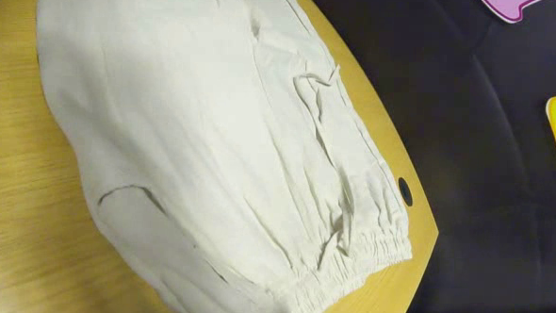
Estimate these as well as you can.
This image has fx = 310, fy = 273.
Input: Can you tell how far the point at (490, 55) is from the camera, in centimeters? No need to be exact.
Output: Approx. 43 centimeters.
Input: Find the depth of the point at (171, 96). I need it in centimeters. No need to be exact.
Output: Approx. 18 centimeters.
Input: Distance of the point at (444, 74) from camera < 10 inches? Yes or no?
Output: No.
